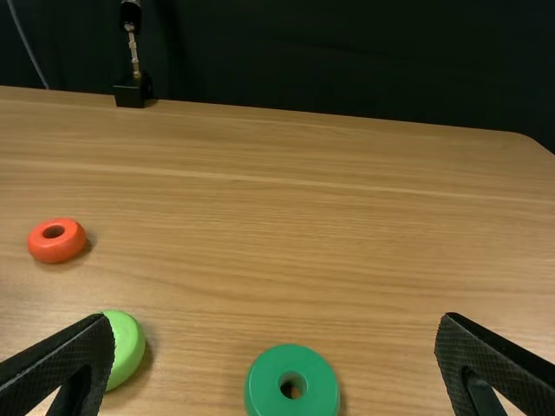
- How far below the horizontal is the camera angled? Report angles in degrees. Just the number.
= 37
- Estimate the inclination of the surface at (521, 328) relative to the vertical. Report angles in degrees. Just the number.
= 90
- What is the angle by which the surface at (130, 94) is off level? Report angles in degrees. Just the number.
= 81
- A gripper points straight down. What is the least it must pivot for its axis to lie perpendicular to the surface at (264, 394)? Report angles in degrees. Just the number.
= 4
